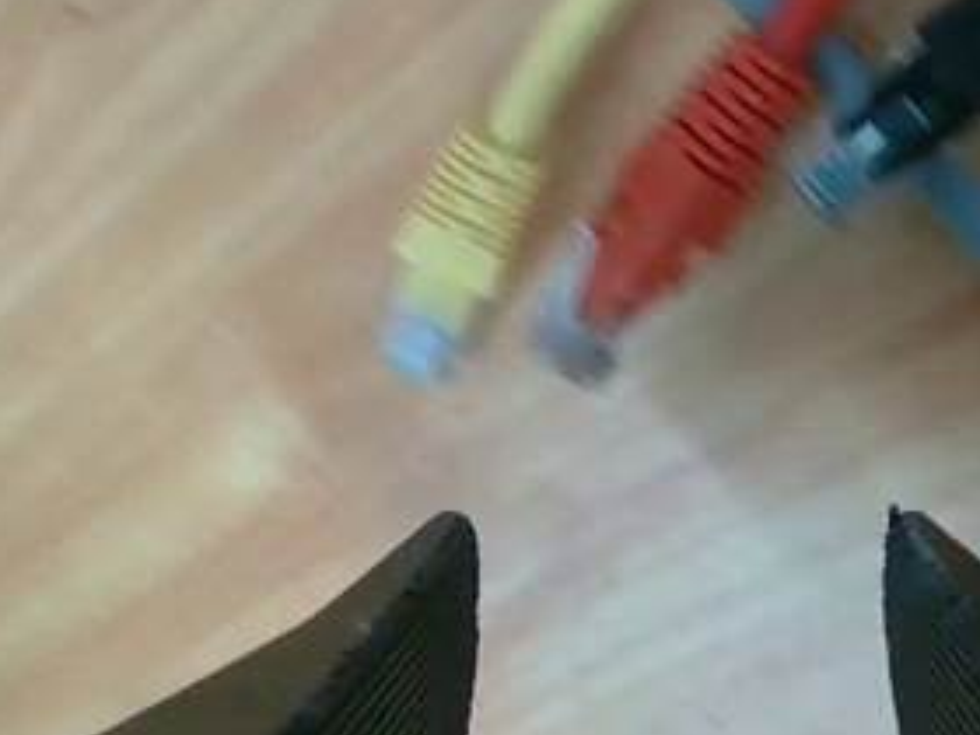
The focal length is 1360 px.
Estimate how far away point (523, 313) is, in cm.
17.8
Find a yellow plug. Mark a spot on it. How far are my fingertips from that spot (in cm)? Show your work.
Where the fingertips would meet: at (681, 550), depth ≈ 14.9 cm
Yellow plug: at (470, 211), depth ≈ 16.8 cm
Ahead = object depth - fingertip depth = 16.8 - 14.9 = 1.9 cm
Right of the fingertips ≈ -2.6 cm
Down from the fingertips ≈ -3.9 cm
Total distance = √(ahead² + right² + down²) = √(1.9² + (-2.6)² + (-3.9)²) = 5.1 cm
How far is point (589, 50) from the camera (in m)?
0.16
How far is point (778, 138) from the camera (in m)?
0.15
